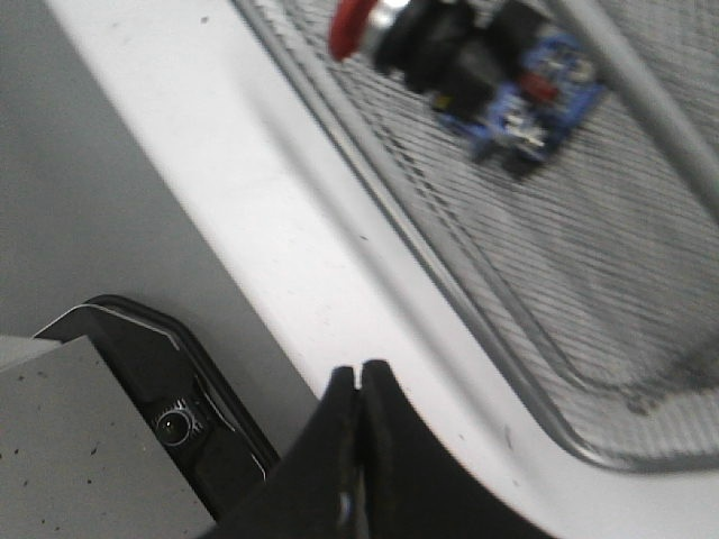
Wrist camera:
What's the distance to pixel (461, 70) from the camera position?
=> About 21.1 centimetres from the camera.
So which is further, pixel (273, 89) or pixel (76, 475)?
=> The more distant is pixel (76, 475).
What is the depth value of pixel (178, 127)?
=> Close to 27.8 centimetres.
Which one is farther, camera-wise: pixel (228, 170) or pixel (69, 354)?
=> I'd go with pixel (69, 354).
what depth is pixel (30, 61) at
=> That's 107.6 centimetres.
